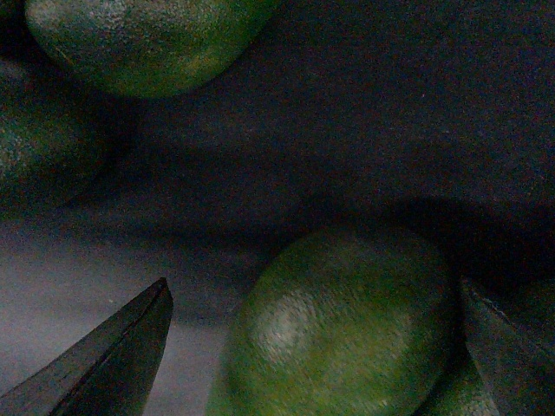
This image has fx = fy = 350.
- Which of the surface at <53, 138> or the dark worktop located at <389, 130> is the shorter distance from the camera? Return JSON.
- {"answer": "surface at <53, 138>"}
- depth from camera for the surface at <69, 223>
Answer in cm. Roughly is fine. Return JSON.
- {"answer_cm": 13}
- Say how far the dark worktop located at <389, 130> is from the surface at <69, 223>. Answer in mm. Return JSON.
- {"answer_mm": 129}
